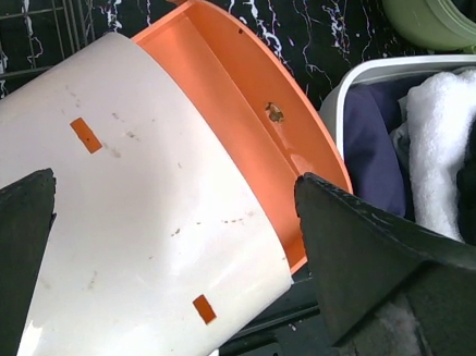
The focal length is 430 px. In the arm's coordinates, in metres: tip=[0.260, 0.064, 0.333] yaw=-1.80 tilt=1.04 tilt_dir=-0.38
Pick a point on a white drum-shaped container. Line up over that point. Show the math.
White drum-shaped container: at (163, 255)
Where the gripper would land: (139, 186)
Offset right in the picture ~ 0.013 m
Offset up in the picture ~ -0.035 m
Picture right, in the arm's axes = (cos(yaw), sin(yaw)) = (cos(-1.80), sin(-1.80)) = (-0.227, -0.974)
Picture up, in the arm's axes = (-sin(yaw), cos(yaw)) = (0.974, -0.227)
Move = offset right * picture right + offset up * picture up = 0.013 * (-0.227, -0.974) + (-0.035) * (0.974, -0.227) = (-0.037, -0.005) m
Target = tip + move = (0.260, 0.064) + (-0.037, -0.005) = (0.223, 0.059) m
Distance to move = sqrt((-0.037)**2 + (-0.005)**2) = 0.037 m
Lined up before the move (within 0.02 m)? 0.037 >= 0.02, so no
